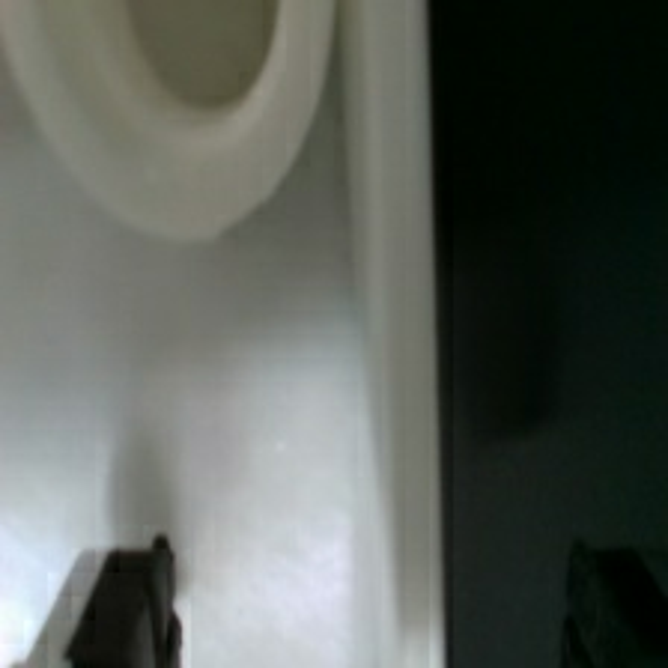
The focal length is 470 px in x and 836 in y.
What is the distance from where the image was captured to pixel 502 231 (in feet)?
0.289

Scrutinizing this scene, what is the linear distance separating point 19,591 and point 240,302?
5.1cm

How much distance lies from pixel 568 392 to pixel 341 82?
59 mm

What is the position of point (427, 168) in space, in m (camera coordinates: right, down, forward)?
(0.016, -0.016, 0.084)

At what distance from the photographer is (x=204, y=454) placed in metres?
0.085

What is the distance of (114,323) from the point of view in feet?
0.256

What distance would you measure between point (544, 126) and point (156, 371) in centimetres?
7.3

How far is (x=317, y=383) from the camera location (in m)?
0.085

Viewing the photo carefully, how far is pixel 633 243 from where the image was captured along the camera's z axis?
0.092m

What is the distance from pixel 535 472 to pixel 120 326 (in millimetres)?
83

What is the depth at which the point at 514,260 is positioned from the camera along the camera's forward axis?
0.294 ft

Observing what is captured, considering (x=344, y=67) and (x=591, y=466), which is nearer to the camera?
(x=344, y=67)

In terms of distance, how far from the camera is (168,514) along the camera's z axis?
0.086 metres

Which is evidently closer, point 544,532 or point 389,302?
point 389,302

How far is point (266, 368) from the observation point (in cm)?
8.3

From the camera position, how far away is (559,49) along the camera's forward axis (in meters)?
0.083

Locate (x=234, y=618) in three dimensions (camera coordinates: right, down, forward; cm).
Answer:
(-2.1, 3.2, 9.3)

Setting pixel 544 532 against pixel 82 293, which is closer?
pixel 82 293

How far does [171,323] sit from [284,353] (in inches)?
0.75

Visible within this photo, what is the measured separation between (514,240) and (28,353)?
0.085 m

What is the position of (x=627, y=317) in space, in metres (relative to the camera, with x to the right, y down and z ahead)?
(0.058, -0.001, 0.096)
